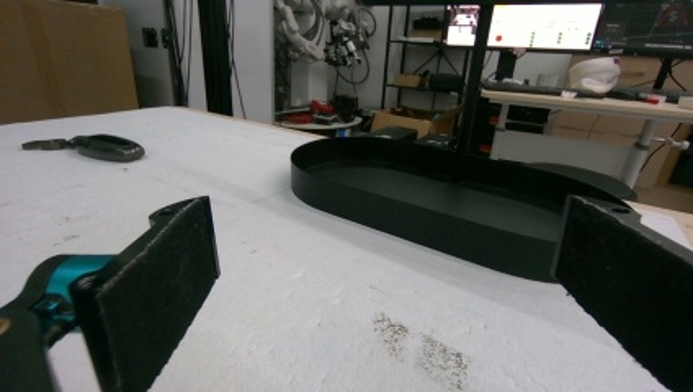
**Question:** Check whether the distance from the camera to the point at (299, 134) is below 0.22 m. Write 1 for yes and 0 for no.
**Answer:** 0

**Question:** What is the Euclidean distance between the point at (633, 44) and the point at (489, 79)? Measure in metres.
**Answer:** 0.54 m

**Question:** Given 0.1 m, is the point at (347, 250) nearer the camera than that? Write 1 for yes and 0 for no.
**Answer:** 0

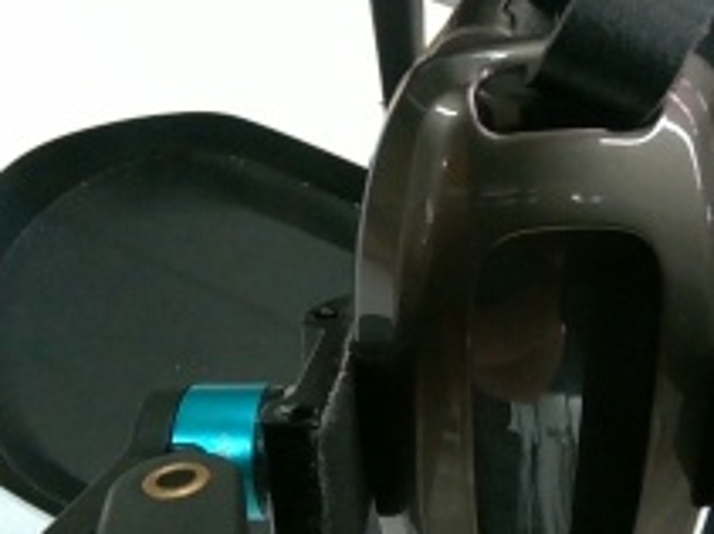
**Question:** Check whether the distance from the camera to the point at (664, 505) is below 0.03 m. Write 1 for yes and 0 for no.
**Answer:** 0

**Question:** What is the Euclidean distance between the point at (340, 211) and the point at (407, 42)? Measure in metres.
**Answer:** 0.14 m

**Question:** Given 0.28 m, is the point at (407, 42) nearer the camera than that? Write 1 for yes and 0 for no.
**Answer:** 1

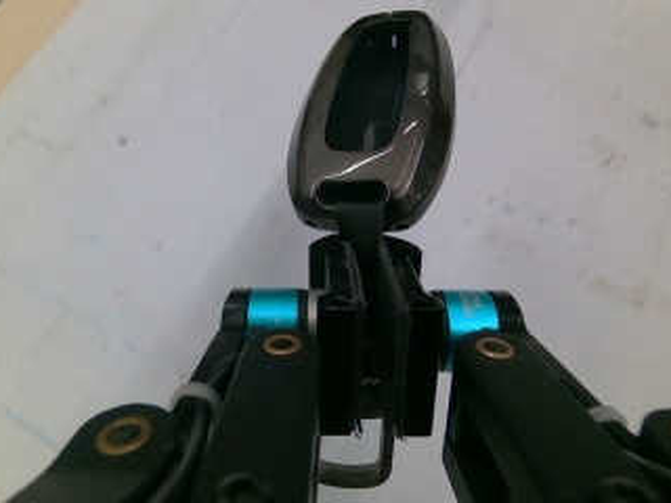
**Question:** Check whether the distance from the camera to the point at (214, 149) is below 0.1 m. Write 1 for yes and 0 for no.
**Answer:** 0

**Question:** What is the Euclidean distance between the point at (231, 296) and the point at (214, 149)? Measure in metres.
**Answer:** 0.18 m

**Question:** Given 0.07 m, is the point at (426, 172) nearer the camera than that? Write 1 for yes and 0 for no.
**Answer:** 0

